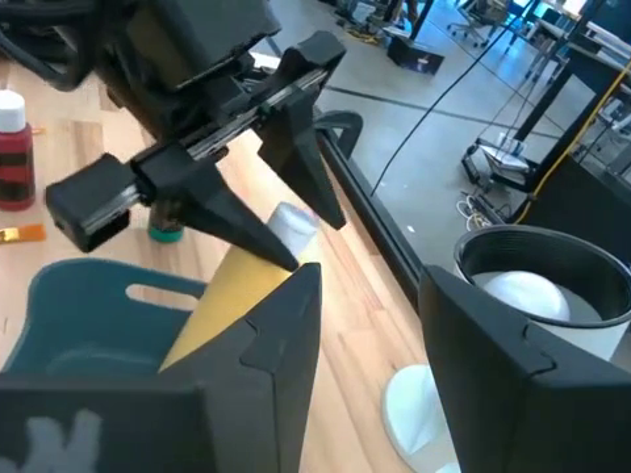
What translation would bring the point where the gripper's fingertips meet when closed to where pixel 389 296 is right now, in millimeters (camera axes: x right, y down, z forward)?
(67, 47, 361)

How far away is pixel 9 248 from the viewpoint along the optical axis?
351 mm

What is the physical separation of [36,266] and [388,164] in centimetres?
237.5

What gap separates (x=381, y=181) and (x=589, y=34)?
1431mm

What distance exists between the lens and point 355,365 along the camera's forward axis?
386 millimetres

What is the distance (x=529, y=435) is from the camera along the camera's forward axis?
0.186 ft

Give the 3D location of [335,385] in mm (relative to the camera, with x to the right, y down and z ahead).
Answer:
(18, 128, 363)

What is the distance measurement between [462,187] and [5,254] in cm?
269.6

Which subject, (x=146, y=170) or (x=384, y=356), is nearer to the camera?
(x=146, y=170)

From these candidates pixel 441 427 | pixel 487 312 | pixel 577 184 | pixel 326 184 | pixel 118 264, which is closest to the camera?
pixel 487 312

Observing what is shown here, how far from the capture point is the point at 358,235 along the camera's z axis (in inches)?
20.81

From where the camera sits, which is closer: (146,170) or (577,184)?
(146,170)

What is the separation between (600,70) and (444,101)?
1.739 metres

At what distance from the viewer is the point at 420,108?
11.512ft

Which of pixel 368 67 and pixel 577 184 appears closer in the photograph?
pixel 577 184

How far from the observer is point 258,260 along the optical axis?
23.0cm

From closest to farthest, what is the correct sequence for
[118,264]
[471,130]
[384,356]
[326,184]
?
1. [326,184]
2. [118,264]
3. [384,356]
4. [471,130]

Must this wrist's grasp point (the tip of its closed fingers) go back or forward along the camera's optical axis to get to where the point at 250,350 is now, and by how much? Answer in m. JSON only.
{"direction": "back", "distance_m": 0.045}

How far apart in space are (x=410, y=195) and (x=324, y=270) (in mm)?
2047

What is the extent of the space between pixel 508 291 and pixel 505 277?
0.016 meters

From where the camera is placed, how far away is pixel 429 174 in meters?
2.691

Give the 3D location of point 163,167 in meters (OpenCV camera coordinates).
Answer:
(-0.070, -0.032, 0.199)

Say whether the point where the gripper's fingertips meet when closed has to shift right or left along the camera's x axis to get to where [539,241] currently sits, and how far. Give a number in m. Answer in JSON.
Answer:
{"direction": "right", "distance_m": 0.146}

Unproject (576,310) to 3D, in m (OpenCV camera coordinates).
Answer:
(0.175, 0.050, 0.274)

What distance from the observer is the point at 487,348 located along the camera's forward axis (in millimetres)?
68

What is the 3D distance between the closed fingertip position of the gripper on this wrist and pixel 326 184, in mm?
142

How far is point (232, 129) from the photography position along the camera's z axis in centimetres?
23.3
